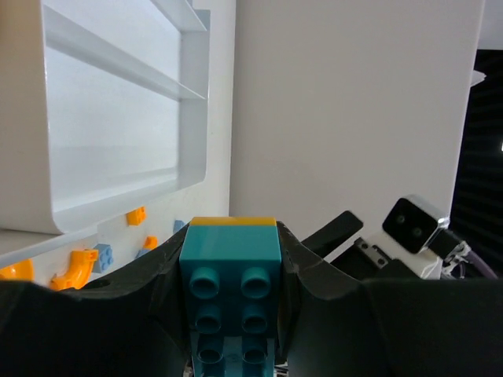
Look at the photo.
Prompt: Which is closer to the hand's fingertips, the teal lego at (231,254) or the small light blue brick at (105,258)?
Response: the teal lego

